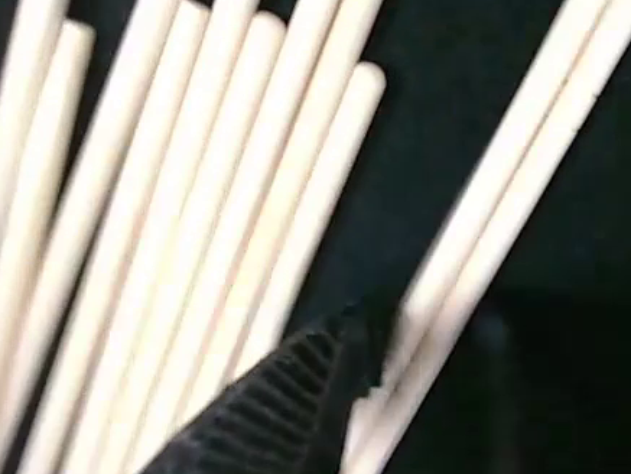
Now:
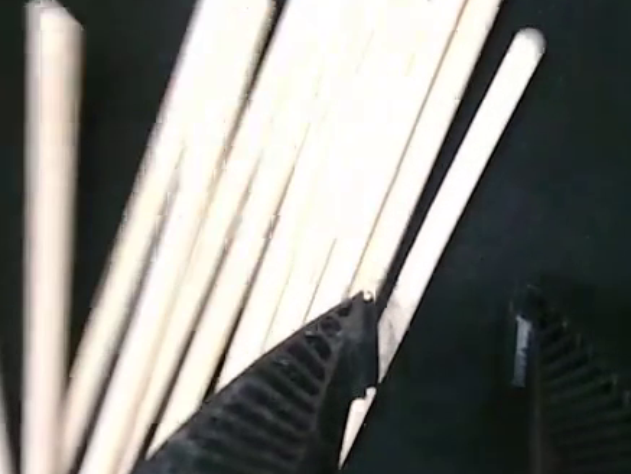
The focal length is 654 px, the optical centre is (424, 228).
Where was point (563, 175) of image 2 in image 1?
[421, 208]
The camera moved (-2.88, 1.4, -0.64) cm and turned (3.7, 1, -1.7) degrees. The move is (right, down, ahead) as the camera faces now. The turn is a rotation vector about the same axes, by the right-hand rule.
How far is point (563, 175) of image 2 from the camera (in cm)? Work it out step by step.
In image 1: (421, 208)
Lens distortion: small
Without the rotation = (421, 208) rotated by (-3.7, -1, 1.7) degrees = (410, 250)
Parallax in x = 410 - 563 = -153 px
Pixels from centre = 410 - 424 = -14 px
Depth = (focal length * move right - pixels from centre * move ahead) / parallax = (654 * (-2.88) - (-14) * (-0.64)) / (-153) = (-1883.52 - 8.96) / (-153) = -1892.48 / (-153) = 12.4 cm
